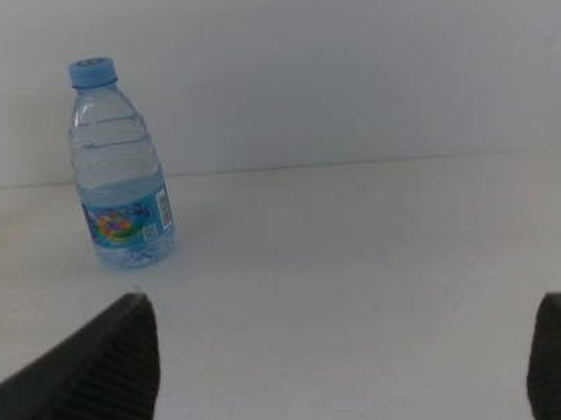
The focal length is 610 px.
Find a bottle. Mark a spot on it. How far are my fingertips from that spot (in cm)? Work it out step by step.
Where the fingertips would meet: at (340, 344), depth: about 11.9 cm
Bottle: at (116, 163), depth: about 47.5 cm
Ahead = object depth - fingertip depth = 47.5 - 11.9 = 35.6 cm
Right of the fingertips: about -15.1 cm
Down from the fingertips: about -4.3 cm
Straight-line distance = sqrt(ahead^2 + right^2 + down^2) = sqrt(35.6^2 + (-15.1)^2 + (-4.3)^2) = 38.9 cm
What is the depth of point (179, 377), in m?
0.382
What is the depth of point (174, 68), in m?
0.619
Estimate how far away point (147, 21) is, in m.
0.598
